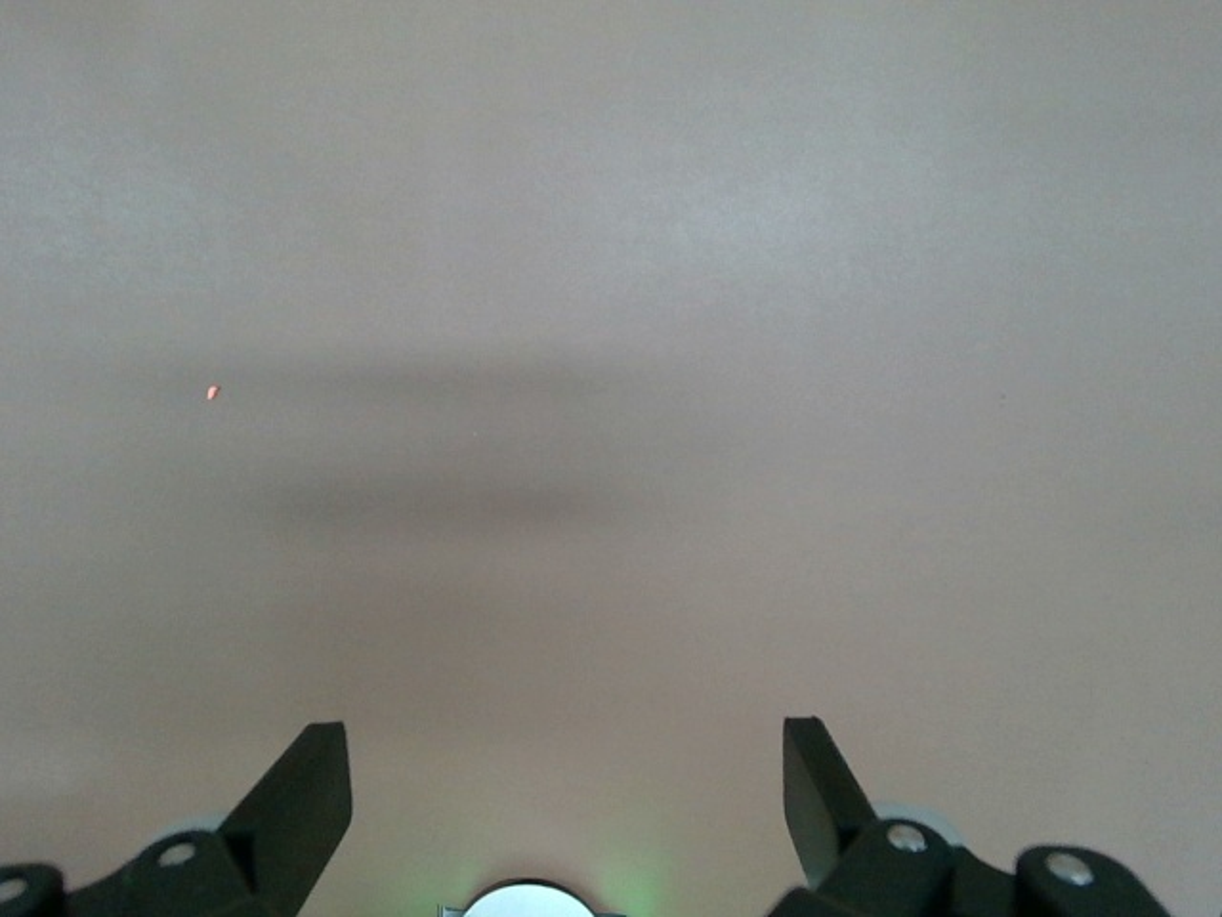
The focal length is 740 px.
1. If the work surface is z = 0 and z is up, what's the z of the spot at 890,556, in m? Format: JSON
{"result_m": 0.00}
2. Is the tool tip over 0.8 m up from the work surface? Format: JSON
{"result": false}
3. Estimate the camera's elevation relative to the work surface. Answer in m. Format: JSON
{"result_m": 0.60}
